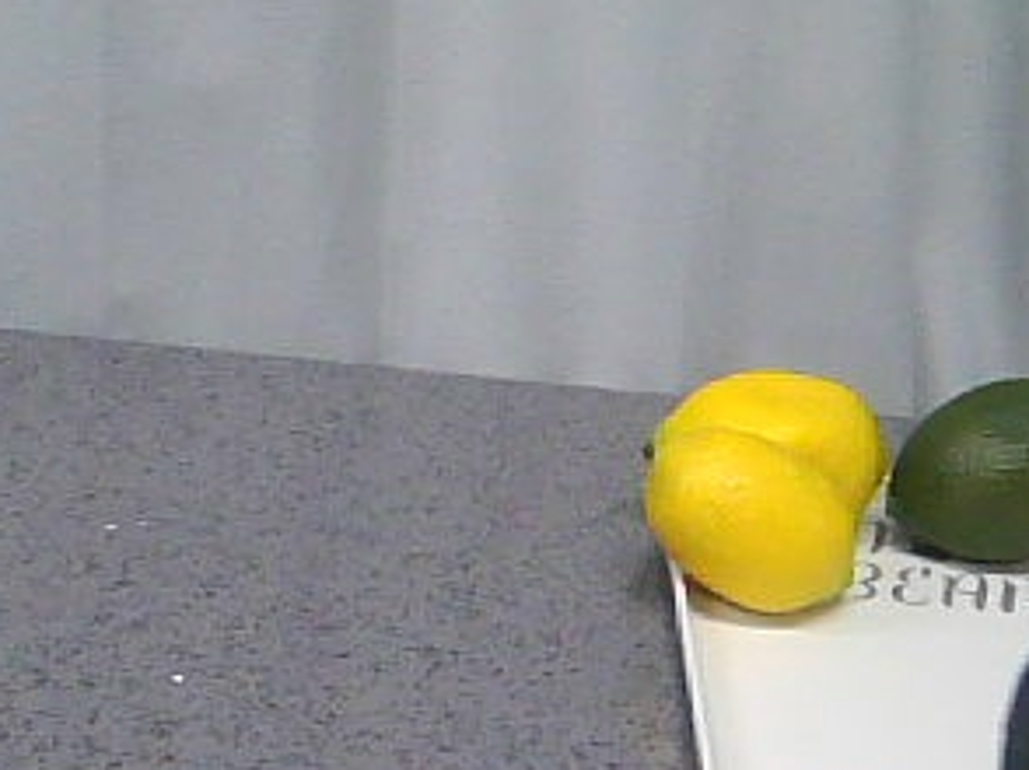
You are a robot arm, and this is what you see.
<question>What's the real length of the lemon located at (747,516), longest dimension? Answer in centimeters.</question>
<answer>7.7 centimeters</answer>
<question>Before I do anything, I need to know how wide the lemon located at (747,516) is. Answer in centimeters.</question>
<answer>5.2 centimeters</answer>
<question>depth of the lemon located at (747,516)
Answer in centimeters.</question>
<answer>57.3 centimeters</answer>
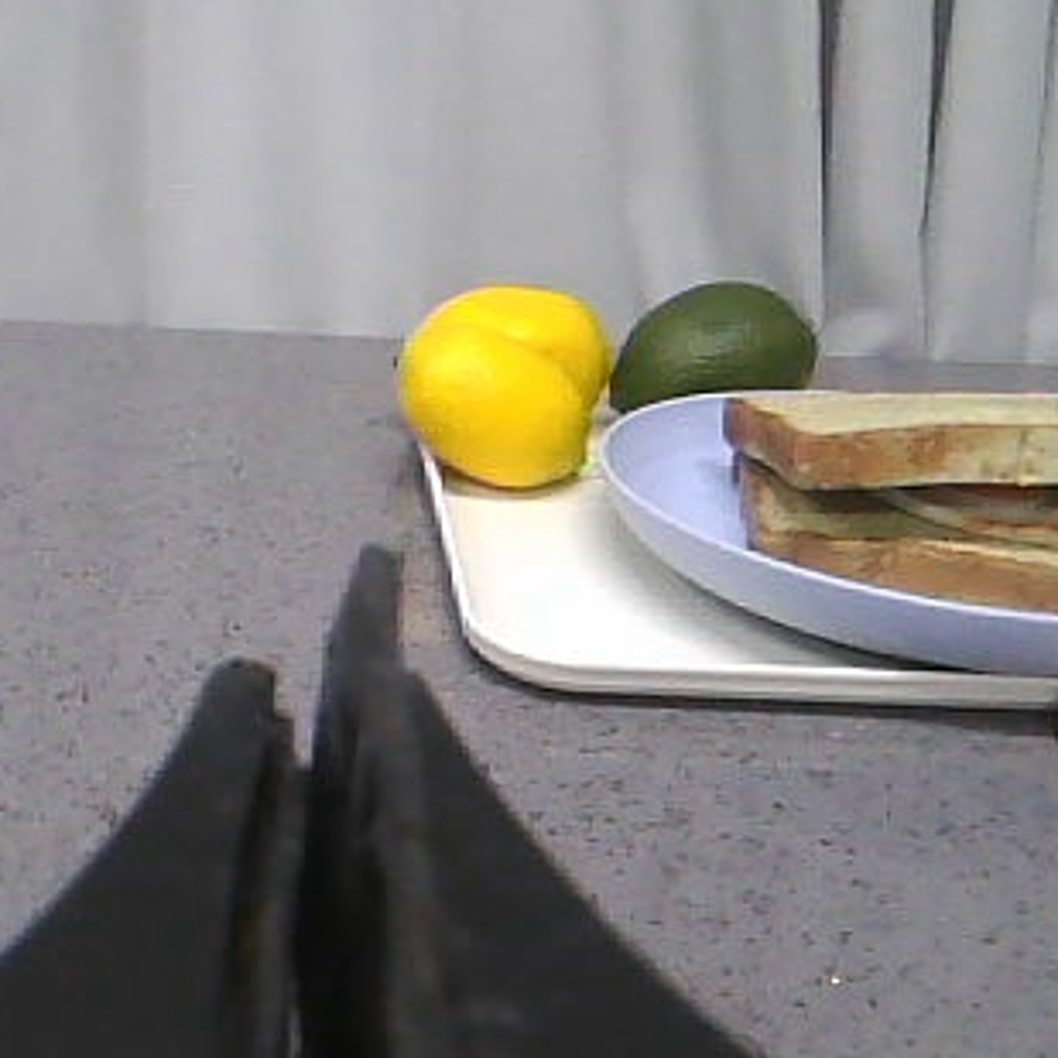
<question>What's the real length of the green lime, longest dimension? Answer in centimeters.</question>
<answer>7.6 centimeters</answer>
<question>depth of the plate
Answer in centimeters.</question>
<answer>64.2 centimeters</answer>
